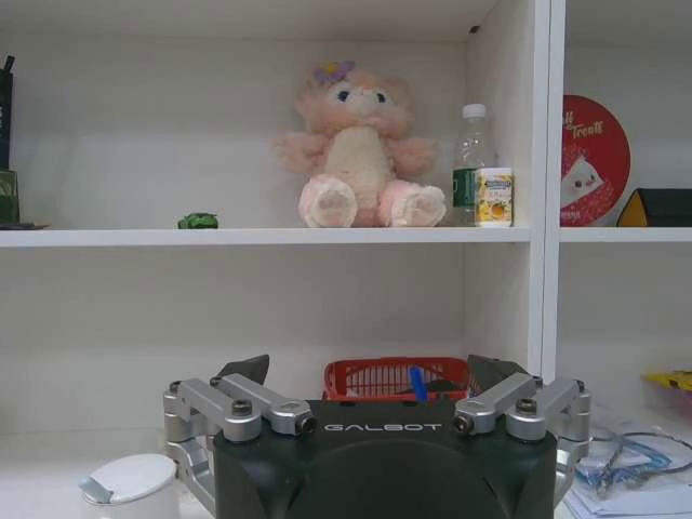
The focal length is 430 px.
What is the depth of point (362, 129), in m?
0.634
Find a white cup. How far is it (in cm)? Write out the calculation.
Location: (133, 487)
Edges: (80, 486), (173, 486)
Size in the image = 173 - 80 = 93 px
Actual size: about 8.4 cm
Depth = focal length * actual size / size in the image = 430 * 8.4 / 93 = 38.8 cm
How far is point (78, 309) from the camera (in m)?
0.731
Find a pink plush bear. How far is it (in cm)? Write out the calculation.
Location: (357, 156)
Edges: (276, 144), (436, 144)
Size in the image = 436 - 276 = 160 px
Actual size: about 24.1 cm
Depth = focal length * actual size / size in the image = 430 * 24.1 / 160 = 64.8 cm
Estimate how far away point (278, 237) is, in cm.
50.6
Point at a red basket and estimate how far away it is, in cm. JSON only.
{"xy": [363, 378], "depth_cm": 76.0}
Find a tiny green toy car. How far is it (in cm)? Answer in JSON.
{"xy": [196, 221], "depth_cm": 58.4}
